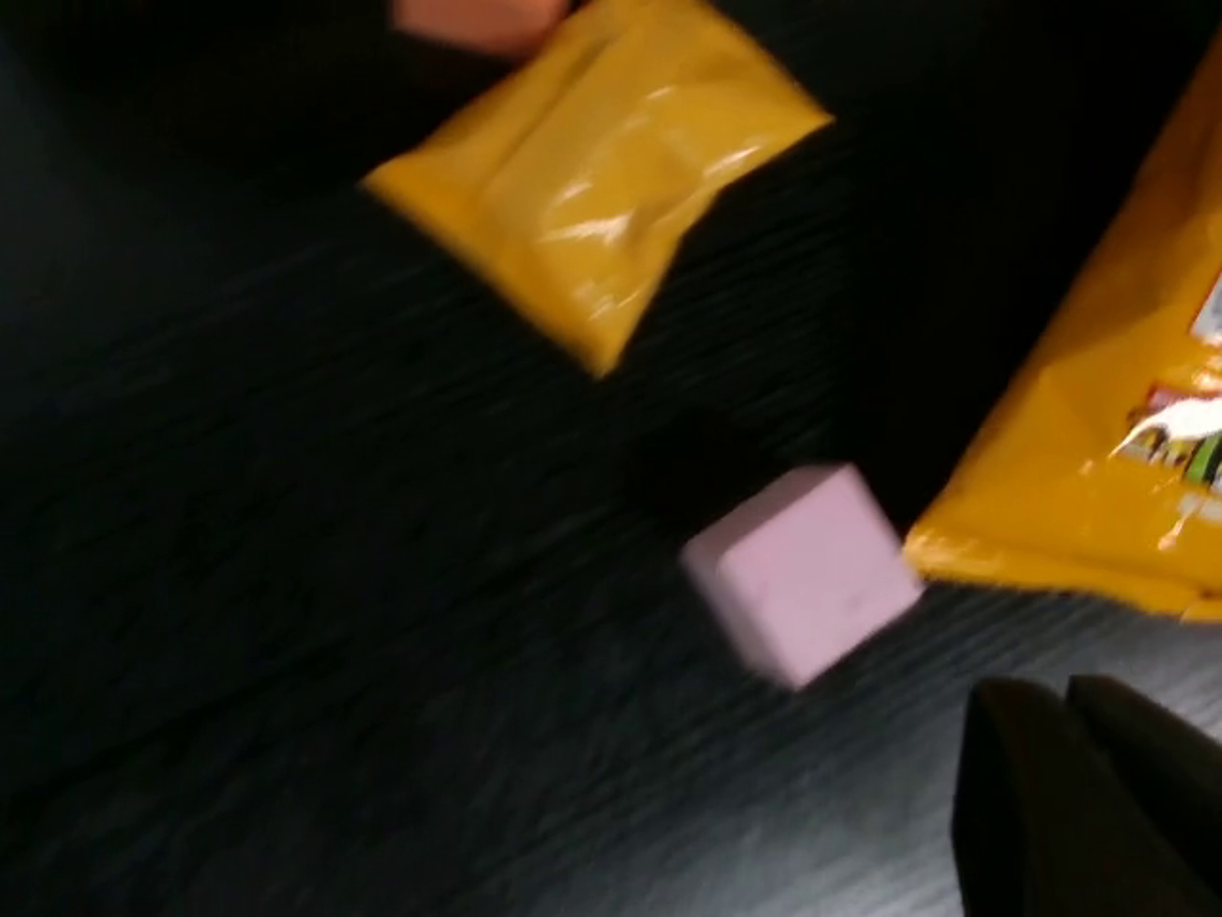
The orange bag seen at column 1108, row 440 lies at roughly 10.7 inches from the camera.
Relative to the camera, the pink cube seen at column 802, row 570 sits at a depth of 10.2 inches.
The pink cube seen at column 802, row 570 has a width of 1.9 inches.
